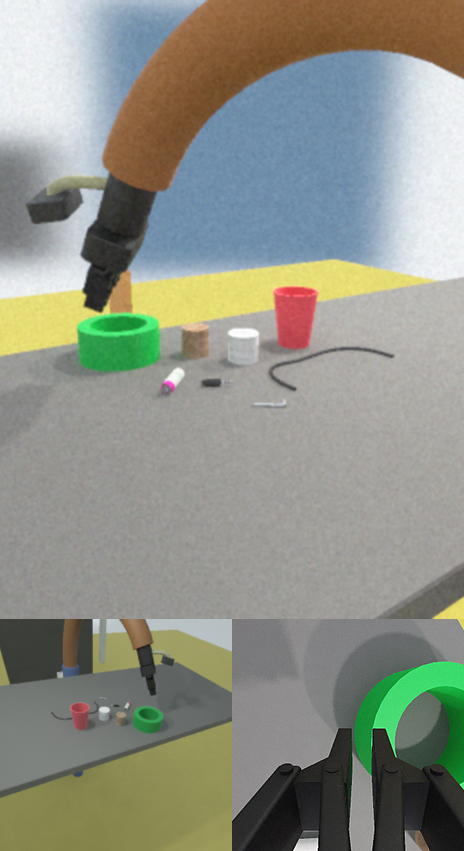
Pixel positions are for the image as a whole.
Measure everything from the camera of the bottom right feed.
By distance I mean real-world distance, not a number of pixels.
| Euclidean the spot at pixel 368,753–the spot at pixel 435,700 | 9.3 cm |
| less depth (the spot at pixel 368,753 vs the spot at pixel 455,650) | The spot at pixel 368,753 |
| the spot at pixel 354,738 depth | 20.9 cm |
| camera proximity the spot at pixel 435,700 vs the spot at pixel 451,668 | The spot at pixel 451,668 |
